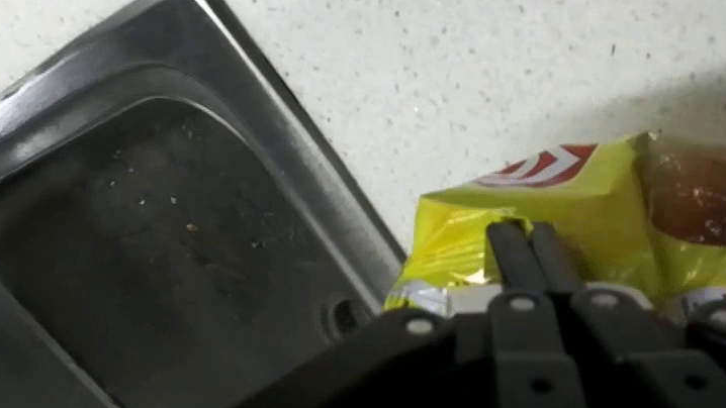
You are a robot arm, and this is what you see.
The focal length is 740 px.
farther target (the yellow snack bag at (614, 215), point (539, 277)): the yellow snack bag at (614, 215)
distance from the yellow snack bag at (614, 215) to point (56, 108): 31.3 cm
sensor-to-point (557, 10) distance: 23.1 cm
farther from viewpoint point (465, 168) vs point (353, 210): point (353, 210)
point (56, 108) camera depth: 39.3 cm
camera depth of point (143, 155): 39.2 cm
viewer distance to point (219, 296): 44.5 cm
